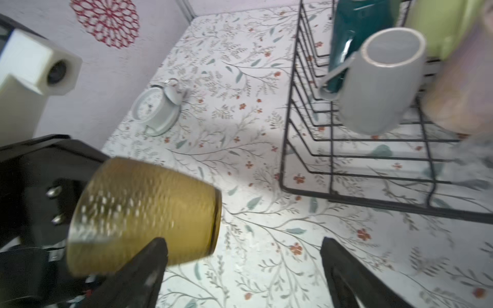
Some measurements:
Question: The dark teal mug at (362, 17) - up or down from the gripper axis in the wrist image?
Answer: up

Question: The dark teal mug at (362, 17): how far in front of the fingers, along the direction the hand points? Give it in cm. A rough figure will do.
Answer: 19

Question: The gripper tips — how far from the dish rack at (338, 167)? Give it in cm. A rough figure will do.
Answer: 23

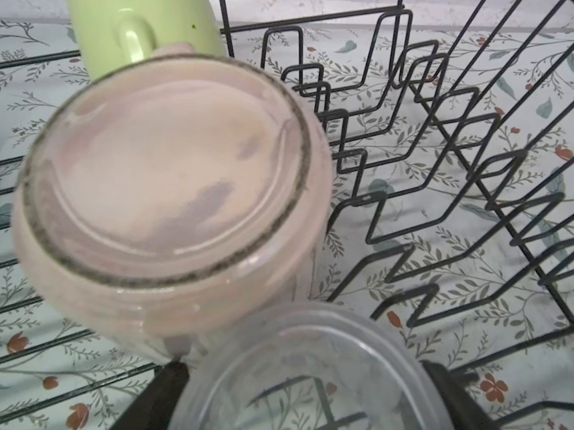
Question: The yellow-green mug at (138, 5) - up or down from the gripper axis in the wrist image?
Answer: up

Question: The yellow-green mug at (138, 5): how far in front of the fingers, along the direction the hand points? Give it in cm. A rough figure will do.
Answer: 11

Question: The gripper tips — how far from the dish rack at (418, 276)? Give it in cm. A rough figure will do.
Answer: 15

